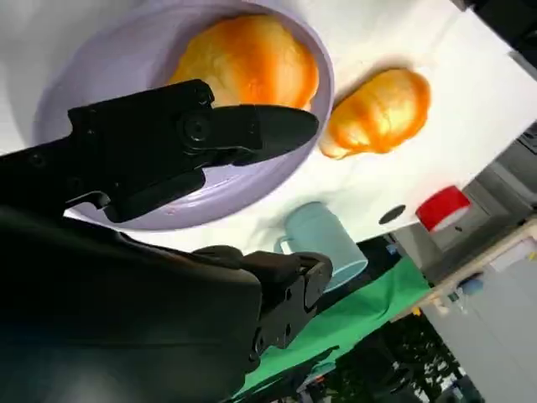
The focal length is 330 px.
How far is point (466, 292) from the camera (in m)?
2.037
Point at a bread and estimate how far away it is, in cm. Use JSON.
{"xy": [248, 60], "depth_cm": 17.1}
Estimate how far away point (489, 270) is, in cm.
196.9
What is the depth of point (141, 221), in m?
0.261
